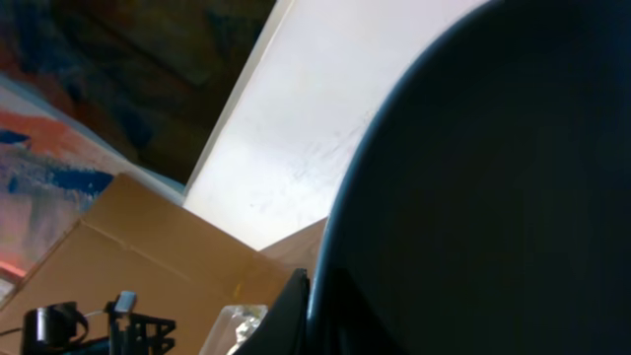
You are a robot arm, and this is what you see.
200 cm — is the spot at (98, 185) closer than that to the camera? Yes
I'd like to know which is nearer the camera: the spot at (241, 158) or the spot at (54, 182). spot at (241, 158)
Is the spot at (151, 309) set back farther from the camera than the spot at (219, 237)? No
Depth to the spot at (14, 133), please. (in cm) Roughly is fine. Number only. 105
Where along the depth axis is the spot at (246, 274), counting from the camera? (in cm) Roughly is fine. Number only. 126
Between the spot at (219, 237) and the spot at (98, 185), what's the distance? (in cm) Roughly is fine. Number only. 46
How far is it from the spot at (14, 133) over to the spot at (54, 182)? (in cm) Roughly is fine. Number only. 21
